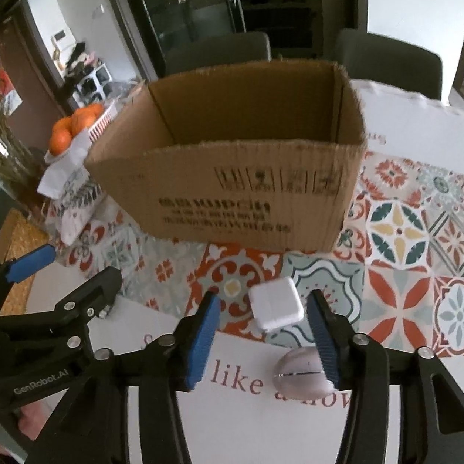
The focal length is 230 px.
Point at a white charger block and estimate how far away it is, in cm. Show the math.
Location: (275, 309)
Edges: (267, 281), (284, 327)
Size in the image = sqrt((284 - 267)**2 + (327 - 281)**2) = 49 px
True size ~ 4.5 cm
Depth = focal length * true size / size in the image = 230 * 4.5 / 49 = 21.1 cm
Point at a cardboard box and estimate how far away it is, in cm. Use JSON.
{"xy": [232, 189], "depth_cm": 16.2}
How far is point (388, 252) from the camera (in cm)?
23.4
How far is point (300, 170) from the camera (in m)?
0.13
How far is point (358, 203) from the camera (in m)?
0.27
